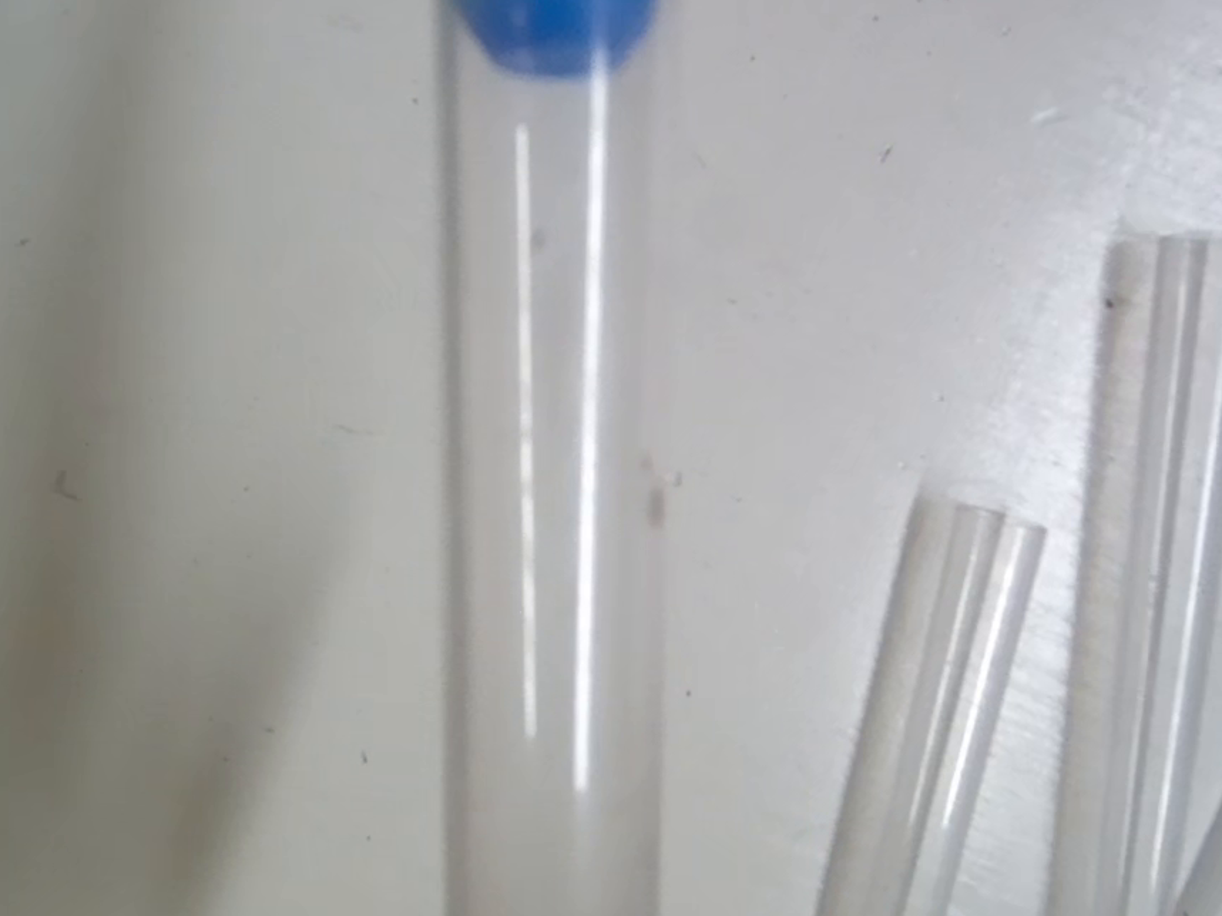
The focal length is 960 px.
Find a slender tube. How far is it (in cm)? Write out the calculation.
Position in the image: (969, 561)
Edges: (824, 877), (945, 907)
Size in pixels = sqrt((945 - 824)^2 + (907 - 877)^2) = 125 px
True size ≈ 2.3 cm
Depth = focal length * true size / size in pixels = 960 * 2.3 / 125 = 17.7 cm
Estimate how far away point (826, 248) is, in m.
0.16
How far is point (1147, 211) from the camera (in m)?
0.16
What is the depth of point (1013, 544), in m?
0.17
